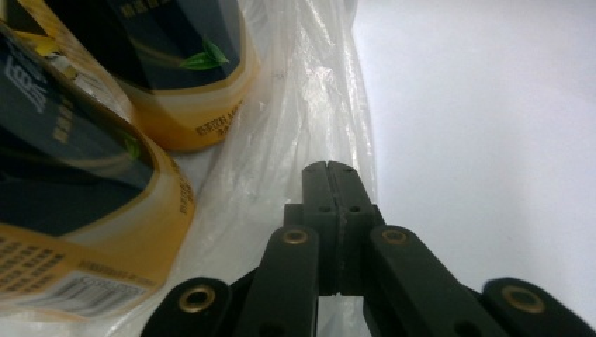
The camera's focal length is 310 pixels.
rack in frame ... N
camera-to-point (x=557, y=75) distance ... 5.3 inches
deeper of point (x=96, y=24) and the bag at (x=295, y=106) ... The bag at (x=295, y=106)
